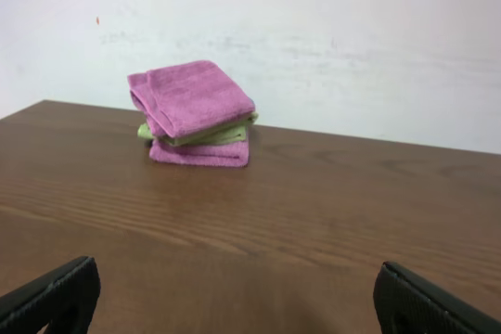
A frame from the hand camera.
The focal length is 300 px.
> How far in front of the tool tip does the green cloth near (x=229, y=133) sit along the approach axis, ignoring sideways offset?
Close to 15.4 inches.
> Is the green cloth near (x=229, y=133) sitting left or right of the fingertips?
Pretty sure it's left.
